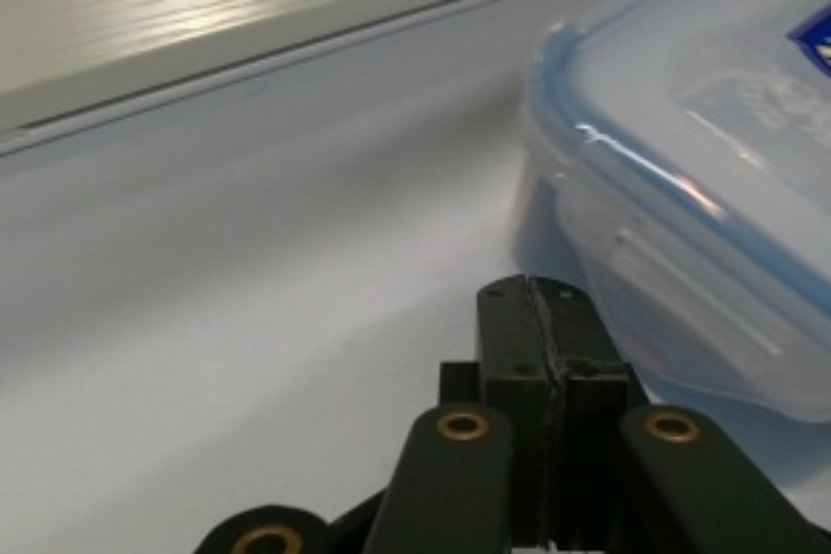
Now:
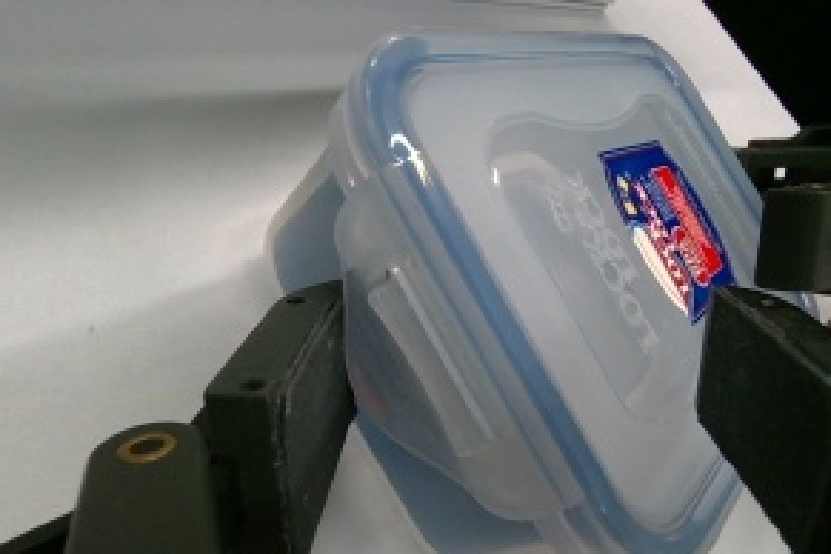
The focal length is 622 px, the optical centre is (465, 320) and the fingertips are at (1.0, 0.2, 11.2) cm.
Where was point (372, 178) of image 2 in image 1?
[574, 163]
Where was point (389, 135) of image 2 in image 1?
[574, 122]
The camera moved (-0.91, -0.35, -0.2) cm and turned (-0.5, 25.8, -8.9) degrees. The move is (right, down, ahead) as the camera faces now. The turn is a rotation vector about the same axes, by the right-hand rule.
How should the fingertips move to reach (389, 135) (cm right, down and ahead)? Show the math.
Same point in image 1: (574, 122)
Lens distortion: small
Corrected for the turn = (574, 122) rotated by (0.5, -25.8, 8.9) degrees = (320, 111)
Disparity in x = 320 - 389 = -69 px
Pixels from centre = 320 - 465 = -145 px
Depth = (focal length * move right - pixels from centre * move ahead) / disparity = (622 * (-0.91) - (-145) * (-0.2)) / (-69) = (-566.02 - 29) / (-69) = -595.02 / (-69) = 8.6 cm
Right of the camera = (x - centre x) * depth / focal length = (389 - 465) * 8.6 / 622 = -1.1 cm
Down from the camera = (y - centre y) * depth / focal length = (135 - 320) * 8.6 / 622 = -2.6 cm
From the fingertips = (right, down, depth) - fingertips = (-1.1, -2.6, 8.6) - (1.0, 0.2, 11.2) = (-2.1, -2.8, -2.6) cm
If I closed now, would that point be between the fingertips? no
